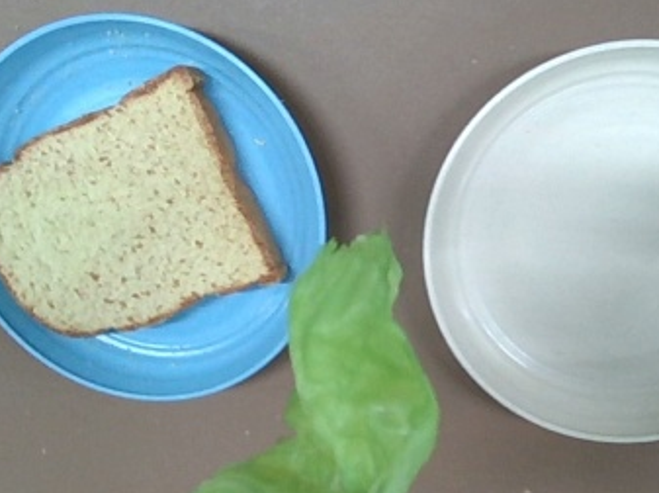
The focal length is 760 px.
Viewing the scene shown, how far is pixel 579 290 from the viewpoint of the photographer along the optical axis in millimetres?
376

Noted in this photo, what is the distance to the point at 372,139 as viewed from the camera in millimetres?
389

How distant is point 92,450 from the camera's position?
471 mm

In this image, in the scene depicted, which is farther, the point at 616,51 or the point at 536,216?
the point at 536,216

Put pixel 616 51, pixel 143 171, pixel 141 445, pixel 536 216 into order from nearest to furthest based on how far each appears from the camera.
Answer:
pixel 616 51 → pixel 536 216 → pixel 143 171 → pixel 141 445

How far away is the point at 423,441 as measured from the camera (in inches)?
6.06

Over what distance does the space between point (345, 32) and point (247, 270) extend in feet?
0.425

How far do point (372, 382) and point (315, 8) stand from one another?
0.859 ft

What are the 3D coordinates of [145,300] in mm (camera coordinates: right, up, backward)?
(-96, -29, -414)

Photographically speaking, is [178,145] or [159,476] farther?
[159,476]

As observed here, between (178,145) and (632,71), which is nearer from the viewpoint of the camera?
(632,71)

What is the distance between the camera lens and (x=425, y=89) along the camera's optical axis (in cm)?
37.6

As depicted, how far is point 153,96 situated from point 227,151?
0.043m

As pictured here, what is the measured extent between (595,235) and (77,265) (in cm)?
26.9

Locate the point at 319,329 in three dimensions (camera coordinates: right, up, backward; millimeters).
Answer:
(-2, -19, -171)

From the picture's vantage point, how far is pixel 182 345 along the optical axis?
430 millimetres

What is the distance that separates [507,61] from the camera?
364 mm

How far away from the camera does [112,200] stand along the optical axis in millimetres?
403

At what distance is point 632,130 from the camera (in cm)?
35.1

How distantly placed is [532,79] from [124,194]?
0.692ft

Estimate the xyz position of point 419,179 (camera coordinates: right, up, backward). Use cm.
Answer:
(4.7, 3.5, -38.8)

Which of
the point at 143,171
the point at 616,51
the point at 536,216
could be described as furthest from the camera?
the point at 143,171

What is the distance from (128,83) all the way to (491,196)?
19.1 cm
